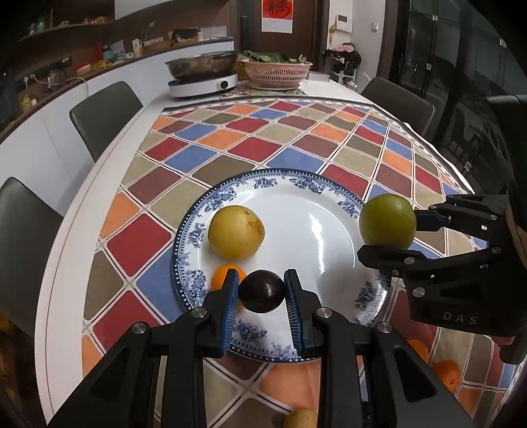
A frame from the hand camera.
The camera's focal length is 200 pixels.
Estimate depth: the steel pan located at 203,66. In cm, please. 45.7 cm
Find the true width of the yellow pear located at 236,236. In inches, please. 1.8 in
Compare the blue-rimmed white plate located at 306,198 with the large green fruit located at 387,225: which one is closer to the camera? the large green fruit
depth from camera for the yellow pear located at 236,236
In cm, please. 15.8 cm
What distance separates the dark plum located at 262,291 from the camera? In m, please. 0.101 m
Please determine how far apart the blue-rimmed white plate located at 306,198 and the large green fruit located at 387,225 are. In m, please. 0.123 m
